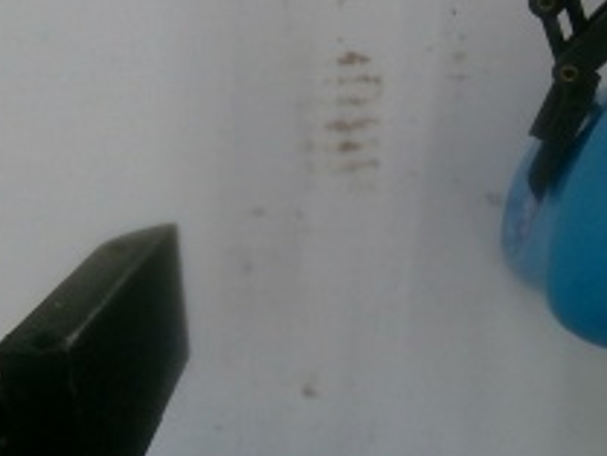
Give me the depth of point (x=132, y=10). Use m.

0.357 meters

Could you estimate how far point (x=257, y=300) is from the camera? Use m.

0.353 meters

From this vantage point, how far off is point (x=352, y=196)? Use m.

0.337 meters

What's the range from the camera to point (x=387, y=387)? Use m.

0.340 meters

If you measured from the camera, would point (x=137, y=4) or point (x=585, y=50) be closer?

point (x=585, y=50)

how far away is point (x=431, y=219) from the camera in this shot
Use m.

0.329 meters

